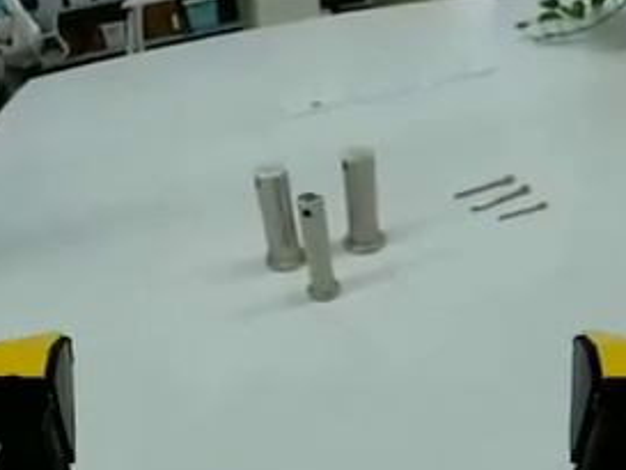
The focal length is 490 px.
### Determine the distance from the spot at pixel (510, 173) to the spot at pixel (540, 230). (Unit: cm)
8.1 centimetres

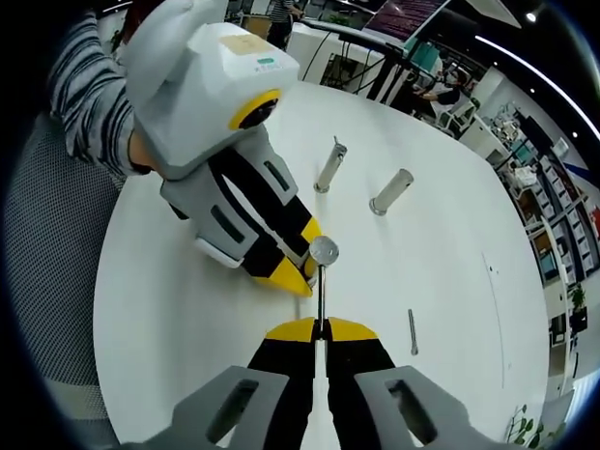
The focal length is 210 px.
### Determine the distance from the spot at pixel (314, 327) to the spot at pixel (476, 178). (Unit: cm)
67.4 centimetres

